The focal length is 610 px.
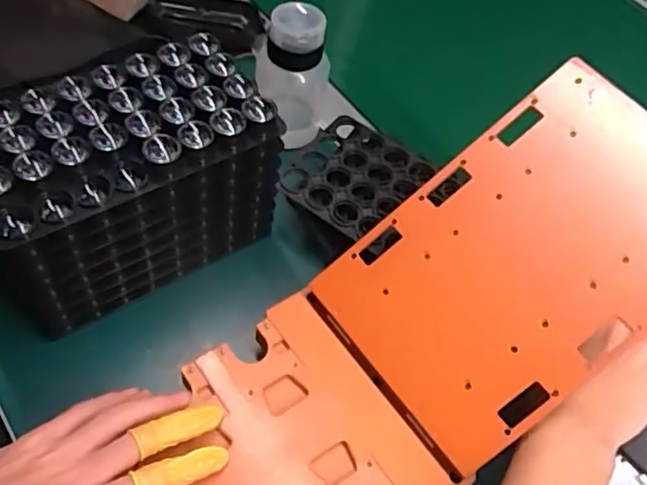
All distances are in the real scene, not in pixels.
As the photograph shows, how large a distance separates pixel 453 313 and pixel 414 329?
0.088 ft

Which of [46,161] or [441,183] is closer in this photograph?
[46,161]

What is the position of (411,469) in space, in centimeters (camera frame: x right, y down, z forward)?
(5.5, 14.3, 38.1)

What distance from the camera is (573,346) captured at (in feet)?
1.236

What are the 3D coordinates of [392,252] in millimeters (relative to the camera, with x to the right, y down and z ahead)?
(46, 7, 418)

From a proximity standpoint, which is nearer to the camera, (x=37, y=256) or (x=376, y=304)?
(x=37, y=256)

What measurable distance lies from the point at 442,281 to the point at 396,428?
0.101m

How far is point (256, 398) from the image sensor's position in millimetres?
396

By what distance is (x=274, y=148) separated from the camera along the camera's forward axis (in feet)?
1.401

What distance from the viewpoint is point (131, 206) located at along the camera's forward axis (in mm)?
373

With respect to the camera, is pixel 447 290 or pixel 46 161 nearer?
pixel 46 161

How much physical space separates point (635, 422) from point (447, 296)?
147 mm

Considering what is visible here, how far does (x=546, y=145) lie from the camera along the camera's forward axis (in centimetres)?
41.4

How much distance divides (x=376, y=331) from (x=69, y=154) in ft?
0.728

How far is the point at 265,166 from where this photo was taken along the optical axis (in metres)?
0.435

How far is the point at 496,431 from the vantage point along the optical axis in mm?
370

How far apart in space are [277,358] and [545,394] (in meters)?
0.168

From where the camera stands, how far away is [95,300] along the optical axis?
0.431m

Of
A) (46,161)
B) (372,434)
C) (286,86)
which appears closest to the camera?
(46,161)

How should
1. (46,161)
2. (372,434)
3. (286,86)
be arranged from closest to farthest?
(46,161) → (372,434) → (286,86)

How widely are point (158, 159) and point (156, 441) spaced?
168mm

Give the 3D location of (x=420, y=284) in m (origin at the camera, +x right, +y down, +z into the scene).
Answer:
(0.063, 0.028, 0.408)

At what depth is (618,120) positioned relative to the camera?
1.335 feet
